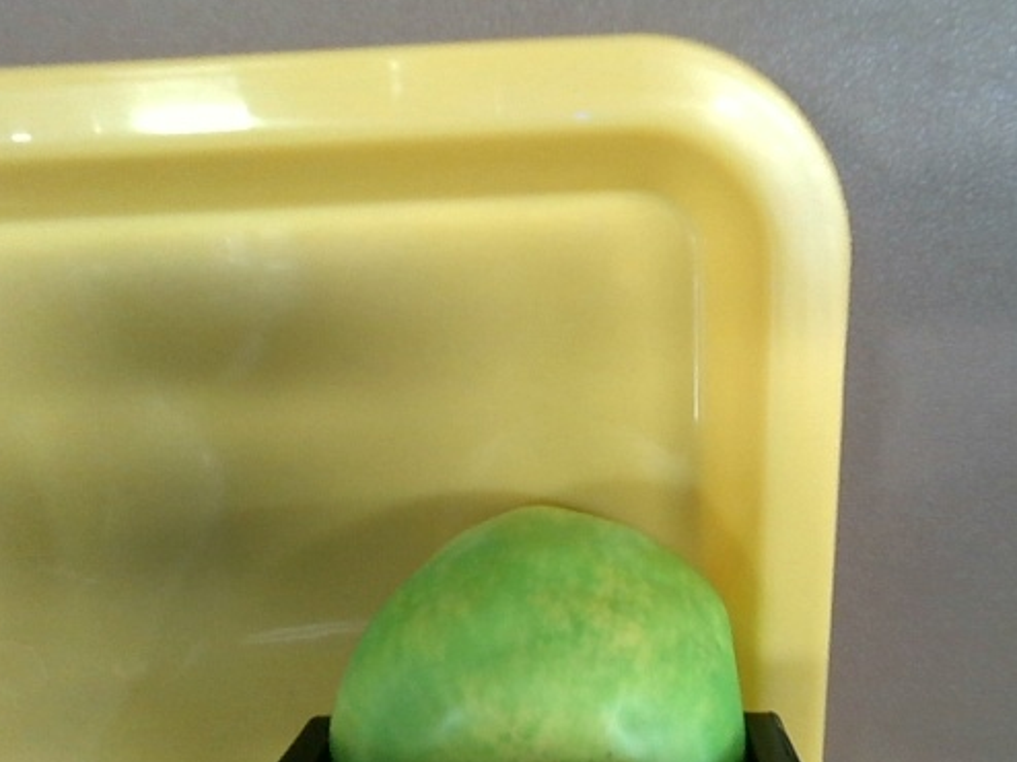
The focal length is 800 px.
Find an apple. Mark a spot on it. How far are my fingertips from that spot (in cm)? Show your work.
Where the fingertips would meet: at (545, 740), depth ≈ 16.4 cm
Apple: at (538, 719), depth ≈ 12.4 cm
Forward = object depth − fingertip depth = 12.4 − 16.4 = -4.0 cm
Right of the fingertips ≈ 0.2 cm
Down from the fingertips ≈ -1.8 cm
Straight-line distance = √(forward² + right² + down²) = √((-4.0)² + 0.2² + (-1.8)²) = 4.4 cm
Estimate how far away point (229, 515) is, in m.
0.187
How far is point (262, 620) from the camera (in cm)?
19.5
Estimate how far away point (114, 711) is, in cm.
20.5
